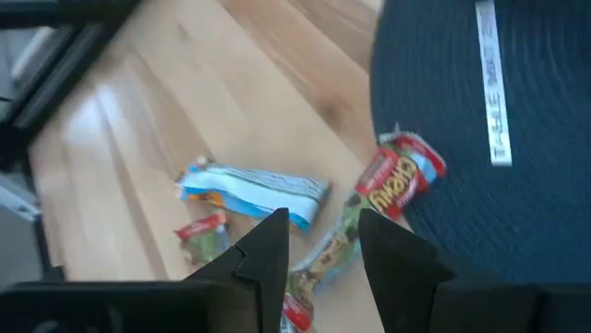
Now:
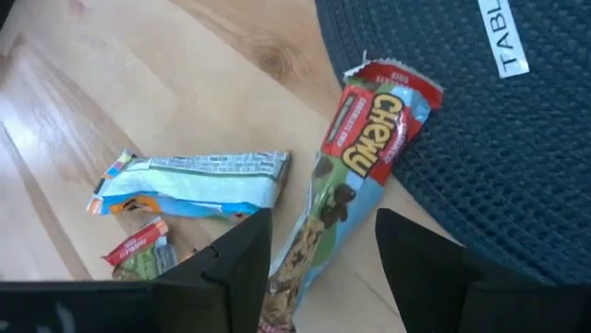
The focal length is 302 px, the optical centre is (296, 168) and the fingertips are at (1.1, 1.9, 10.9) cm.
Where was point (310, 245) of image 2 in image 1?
[336, 252]
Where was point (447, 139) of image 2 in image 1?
[445, 198]
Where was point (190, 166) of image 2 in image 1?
[255, 178]
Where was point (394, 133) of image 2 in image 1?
[407, 187]
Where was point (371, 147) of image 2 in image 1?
[389, 193]
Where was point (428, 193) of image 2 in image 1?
[425, 232]
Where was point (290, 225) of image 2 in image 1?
[323, 234]
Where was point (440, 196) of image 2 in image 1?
[433, 237]
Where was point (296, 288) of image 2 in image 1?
[320, 280]
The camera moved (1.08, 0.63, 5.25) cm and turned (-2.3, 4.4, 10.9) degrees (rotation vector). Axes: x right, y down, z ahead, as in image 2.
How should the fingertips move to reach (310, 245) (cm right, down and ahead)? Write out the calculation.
Same point in image 1: (336, 252)
Lens distortion: small
Corrected for the turn = (336, 252) rotated by (2.3, -4.4, -10.9) degrees = (326, 232)
Disparity in x = 326 - 310 = 16 px
Pixels from centre = 326 - 296 = 30 px
Depth = (focal length × move right - pixels from centre × move ahead) / disparity = (302 × 1.08 - 30 × 5.25) / 16 = (326.16 - 157.5) / 16 = 168.66 / 16 = 10.5 cm
Right of the camera = (x - centre x) × depth / focal length = (310 - 296) × 10.5 / 302 = 0.5 cm
Down from the camera = (y - centre y) × depth / focal length = (245 - 168) × 10.5 / 302 = 2.7 cm
From the fingertips = (right, down, depth) - fingertips = (0.5, 2.7, 10.5) - (1.1, 1.9, 10.9) = (-0.6, 0.8, -0.4) cm
Is that point where the fingertips would close? yes
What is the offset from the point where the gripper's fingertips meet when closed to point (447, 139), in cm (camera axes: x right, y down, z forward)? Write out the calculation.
Same point in image 1: (445, 198)
Lens distortion: small
Corrected for the turn = (445, 198) rotated by (2.3, -4.4, -10.9) degrees = (419, 160)
Disparity in x = 419 - 447 = -28 px
Pixels from centre = 419 - 296 = 123 px
Depth = (focal length × move right - pixels from centre × move ahead) / disparity = (302 × 1.08 - 123 × 5.25) / (-28) = (326.16 - 645.75) / (-28) = -319.59 / (-28) = 11.4 cm
Right of the camera = (x - centre x) × depth / focal length = (447 - 296) × 11.4 / 302 = 5.7 cm
Down from the camera = (y - centre y) × depth / focal length = (139 - 168) × 11.4 / 302 = -1.1 cm
From the fingertips = (right, down, depth) - fingertips = (5.7, -1.1, 11.4) - (1.1, 1.9, 10.9) = (4.6, -3.0, 0.5) cm
Is that point where the fingertips would close? no
